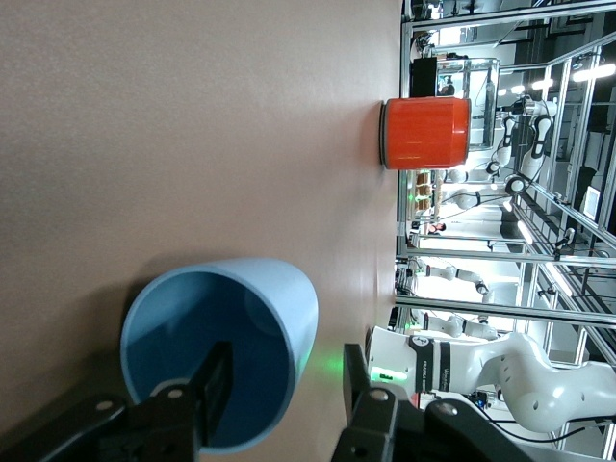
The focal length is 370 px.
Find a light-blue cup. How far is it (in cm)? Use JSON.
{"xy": [225, 307], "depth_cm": 22.9}
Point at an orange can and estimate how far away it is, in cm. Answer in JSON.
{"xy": [424, 130], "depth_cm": 88.8}
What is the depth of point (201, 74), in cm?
20.8
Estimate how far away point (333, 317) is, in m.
0.53
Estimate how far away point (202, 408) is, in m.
0.12
